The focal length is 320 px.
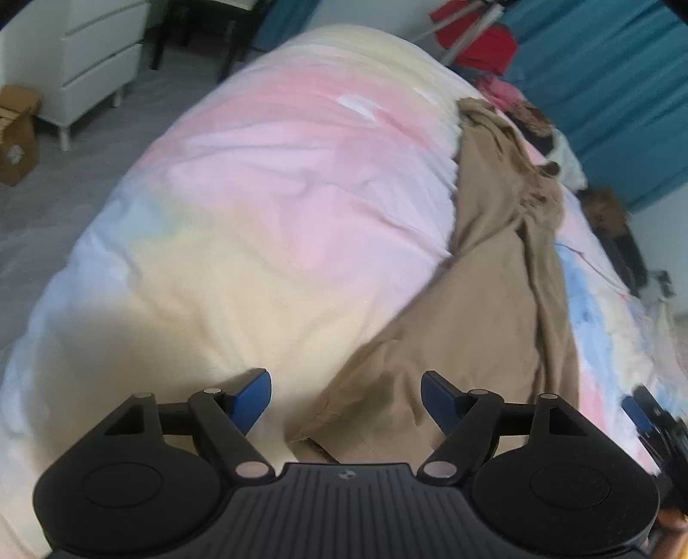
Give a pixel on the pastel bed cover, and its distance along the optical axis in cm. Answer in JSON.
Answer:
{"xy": [267, 206], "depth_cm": 20.8}

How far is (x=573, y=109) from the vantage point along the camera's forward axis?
4.251 ft

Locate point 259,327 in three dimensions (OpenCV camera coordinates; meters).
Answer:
(-0.047, 0.015, 0.174)

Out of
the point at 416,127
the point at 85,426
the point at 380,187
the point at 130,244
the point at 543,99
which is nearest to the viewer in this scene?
the point at 85,426

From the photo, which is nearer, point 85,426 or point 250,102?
point 85,426

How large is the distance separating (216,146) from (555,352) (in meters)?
0.385

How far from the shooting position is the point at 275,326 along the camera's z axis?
0.584ft

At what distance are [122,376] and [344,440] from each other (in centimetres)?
11.9

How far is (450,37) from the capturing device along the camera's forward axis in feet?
3.320

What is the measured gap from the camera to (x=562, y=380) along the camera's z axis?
31.0 cm

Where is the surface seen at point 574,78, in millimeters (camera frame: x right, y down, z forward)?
(1282, -1237, 1135)

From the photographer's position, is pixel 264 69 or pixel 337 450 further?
pixel 264 69

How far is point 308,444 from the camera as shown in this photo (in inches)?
6.34

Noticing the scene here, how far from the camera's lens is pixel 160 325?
14.8 cm

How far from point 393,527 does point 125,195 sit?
8.91 inches

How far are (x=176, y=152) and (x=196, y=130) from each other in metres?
0.032

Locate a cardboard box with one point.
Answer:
[16,137]

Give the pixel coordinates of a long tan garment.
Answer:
(494, 301)

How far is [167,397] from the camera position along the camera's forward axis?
0.137m

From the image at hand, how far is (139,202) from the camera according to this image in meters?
0.167
